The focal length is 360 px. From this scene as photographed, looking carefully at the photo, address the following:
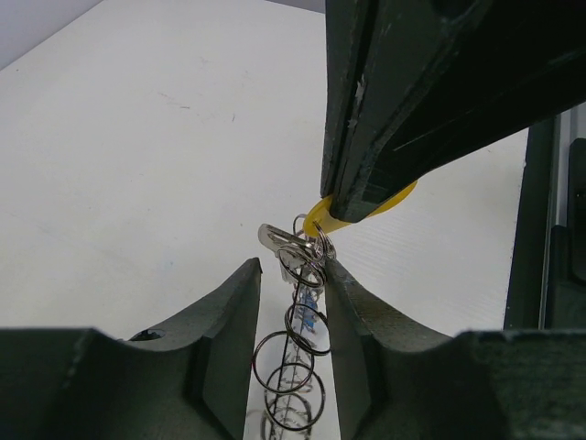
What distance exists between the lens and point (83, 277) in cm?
34.6

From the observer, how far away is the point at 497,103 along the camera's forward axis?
80mm

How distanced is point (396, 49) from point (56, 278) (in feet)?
1.254

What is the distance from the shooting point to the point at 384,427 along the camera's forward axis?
6.6 centimetres

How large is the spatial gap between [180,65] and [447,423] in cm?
57.1

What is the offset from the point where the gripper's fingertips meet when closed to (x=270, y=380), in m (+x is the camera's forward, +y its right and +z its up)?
(0.143, -0.012, -0.105)

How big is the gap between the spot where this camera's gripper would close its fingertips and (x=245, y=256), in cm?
20.8

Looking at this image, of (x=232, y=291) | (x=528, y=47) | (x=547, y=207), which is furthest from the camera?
(x=547, y=207)

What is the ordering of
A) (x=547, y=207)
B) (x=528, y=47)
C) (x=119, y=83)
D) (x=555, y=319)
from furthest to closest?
(x=119, y=83), (x=547, y=207), (x=555, y=319), (x=528, y=47)

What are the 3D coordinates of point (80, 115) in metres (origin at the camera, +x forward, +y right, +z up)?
(0.464, -0.268, 0.147)

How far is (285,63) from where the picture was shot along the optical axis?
1.697ft

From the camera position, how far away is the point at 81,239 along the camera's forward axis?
1.207ft

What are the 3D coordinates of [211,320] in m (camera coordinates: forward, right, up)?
(0.086, -0.018, -0.022)

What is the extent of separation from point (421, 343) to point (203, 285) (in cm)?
29.2

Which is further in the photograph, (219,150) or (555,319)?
(219,150)

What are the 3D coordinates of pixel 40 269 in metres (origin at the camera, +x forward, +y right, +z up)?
(0.352, -0.241, -0.039)

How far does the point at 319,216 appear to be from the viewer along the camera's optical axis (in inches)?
4.81

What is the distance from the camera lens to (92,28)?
0.574 meters

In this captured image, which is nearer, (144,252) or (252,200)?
(144,252)

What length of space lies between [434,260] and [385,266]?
4.9 cm

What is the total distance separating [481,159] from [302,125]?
0.712 ft

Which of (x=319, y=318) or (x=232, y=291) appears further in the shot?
(x=319, y=318)

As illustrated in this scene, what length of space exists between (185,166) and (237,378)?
1.151 ft

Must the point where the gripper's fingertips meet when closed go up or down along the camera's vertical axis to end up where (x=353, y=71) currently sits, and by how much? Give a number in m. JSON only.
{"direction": "up", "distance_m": 0.049}

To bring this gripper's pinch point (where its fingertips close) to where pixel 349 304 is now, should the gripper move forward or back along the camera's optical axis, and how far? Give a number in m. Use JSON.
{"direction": "back", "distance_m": 0.054}

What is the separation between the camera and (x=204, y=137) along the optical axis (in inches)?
17.36

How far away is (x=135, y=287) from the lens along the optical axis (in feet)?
1.112
